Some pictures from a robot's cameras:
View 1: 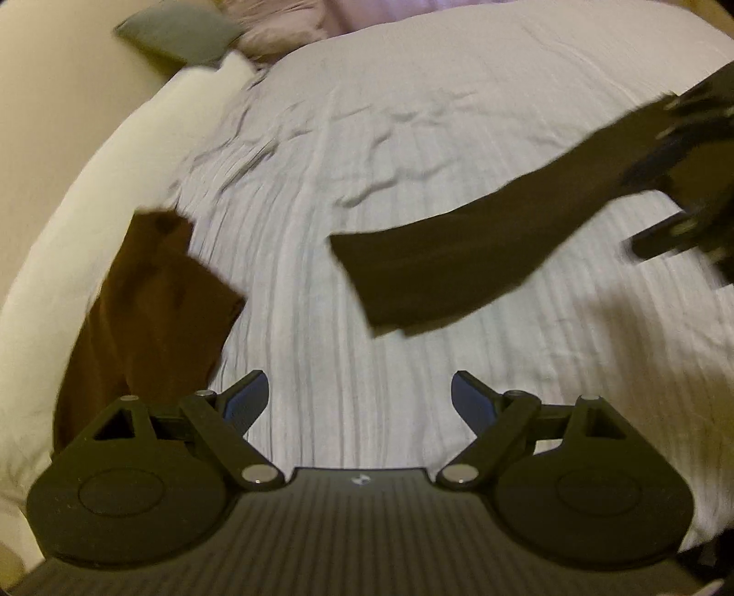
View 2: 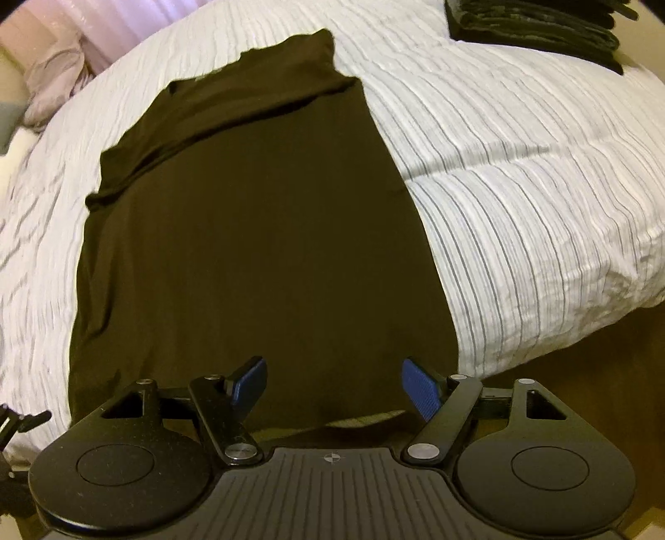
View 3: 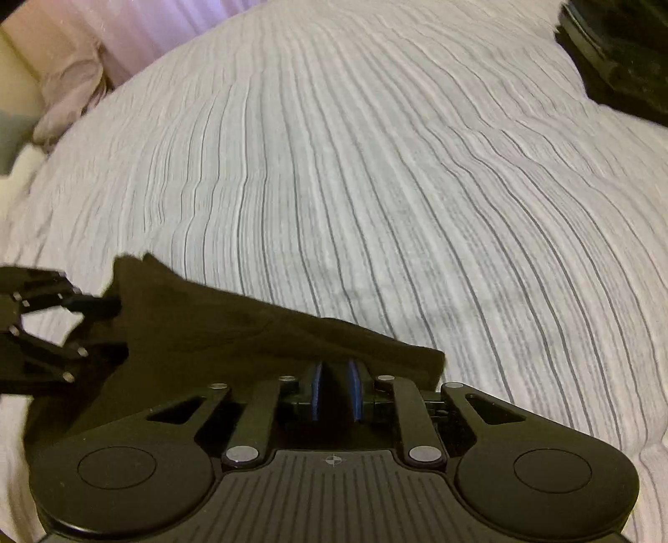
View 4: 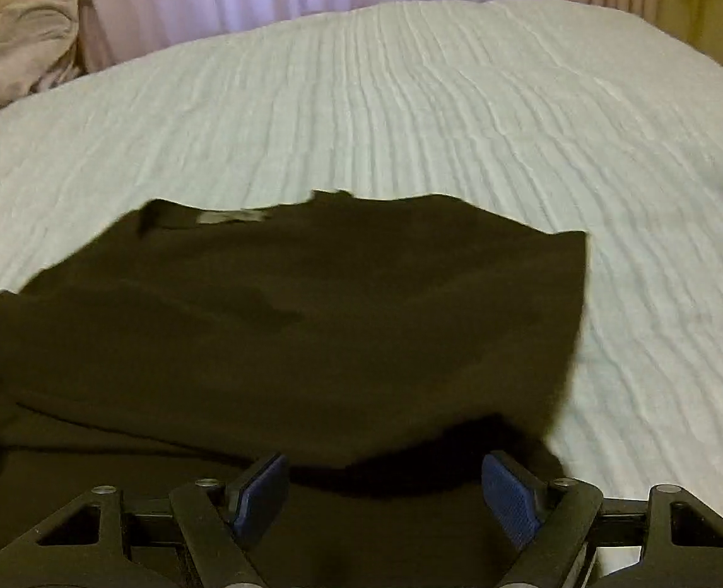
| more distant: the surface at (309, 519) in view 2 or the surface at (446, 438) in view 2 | surface at (446, 438) in view 2 |
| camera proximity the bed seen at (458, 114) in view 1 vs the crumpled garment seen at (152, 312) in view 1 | crumpled garment |
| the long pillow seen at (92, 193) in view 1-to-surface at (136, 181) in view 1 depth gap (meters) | 0.082 |
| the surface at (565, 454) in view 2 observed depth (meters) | 0.045 |
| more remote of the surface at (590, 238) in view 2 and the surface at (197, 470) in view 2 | surface at (590, 238) in view 2 |
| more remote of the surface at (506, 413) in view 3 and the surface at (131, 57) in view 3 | surface at (131, 57) in view 3 |
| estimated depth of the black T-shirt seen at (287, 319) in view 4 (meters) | 0.298 |
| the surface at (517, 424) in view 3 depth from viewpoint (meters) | 0.061 |
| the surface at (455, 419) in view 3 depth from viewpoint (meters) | 0.072 |
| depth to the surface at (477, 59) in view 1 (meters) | 0.599 |
